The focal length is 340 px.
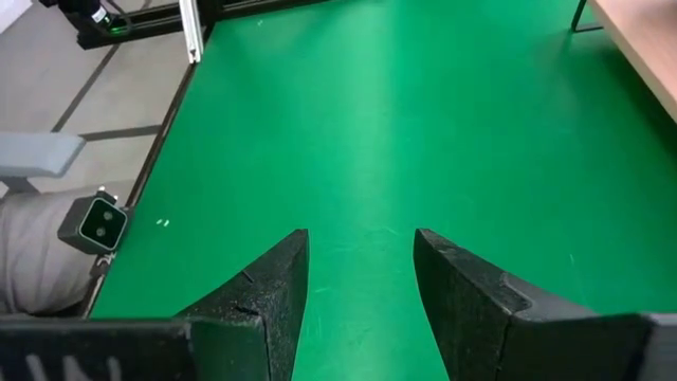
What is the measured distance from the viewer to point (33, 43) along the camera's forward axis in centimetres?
279.2

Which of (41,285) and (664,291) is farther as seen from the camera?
(41,285)

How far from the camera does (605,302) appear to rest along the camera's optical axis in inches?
9.38

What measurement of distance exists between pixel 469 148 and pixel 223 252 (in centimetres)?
25.9

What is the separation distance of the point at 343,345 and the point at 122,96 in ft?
7.487

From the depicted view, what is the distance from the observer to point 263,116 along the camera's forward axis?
1.414 feet

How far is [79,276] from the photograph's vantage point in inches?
24.61

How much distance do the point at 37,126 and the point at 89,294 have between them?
92.80 inches

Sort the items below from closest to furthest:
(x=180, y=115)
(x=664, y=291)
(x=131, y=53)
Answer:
1. (x=664, y=291)
2. (x=180, y=115)
3. (x=131, y=53)

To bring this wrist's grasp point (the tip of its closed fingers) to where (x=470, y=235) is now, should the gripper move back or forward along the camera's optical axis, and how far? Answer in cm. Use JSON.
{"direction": "forward", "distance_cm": 17.8}

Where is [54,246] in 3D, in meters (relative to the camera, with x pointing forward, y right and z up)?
(0.611, -0.508, -0.099)

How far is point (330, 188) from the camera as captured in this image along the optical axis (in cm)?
34.5

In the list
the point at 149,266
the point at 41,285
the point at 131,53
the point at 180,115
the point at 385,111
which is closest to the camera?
the point at 149,266

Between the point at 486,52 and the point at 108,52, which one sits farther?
the point at 108,52

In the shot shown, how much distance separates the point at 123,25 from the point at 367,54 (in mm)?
496

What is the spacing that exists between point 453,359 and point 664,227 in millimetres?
284

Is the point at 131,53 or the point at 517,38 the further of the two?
the point at 131,53

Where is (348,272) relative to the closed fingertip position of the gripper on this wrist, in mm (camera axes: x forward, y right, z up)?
(181, -1, -50)

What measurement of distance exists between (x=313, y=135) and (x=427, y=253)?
0.315m

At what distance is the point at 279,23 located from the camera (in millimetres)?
561

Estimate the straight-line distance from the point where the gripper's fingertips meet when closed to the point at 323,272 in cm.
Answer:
19.4

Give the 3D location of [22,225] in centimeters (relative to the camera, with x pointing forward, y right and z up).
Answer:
(62.2, -57.6, -6.4)

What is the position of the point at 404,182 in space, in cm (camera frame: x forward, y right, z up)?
(33.1, 6.5, 0.8)

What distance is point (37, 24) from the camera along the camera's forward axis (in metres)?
3.035

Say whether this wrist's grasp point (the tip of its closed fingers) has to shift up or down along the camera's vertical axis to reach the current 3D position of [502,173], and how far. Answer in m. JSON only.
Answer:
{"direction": "up", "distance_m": 0.035}

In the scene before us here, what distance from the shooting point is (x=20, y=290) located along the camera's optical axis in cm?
60.4

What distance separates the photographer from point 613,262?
252 mm
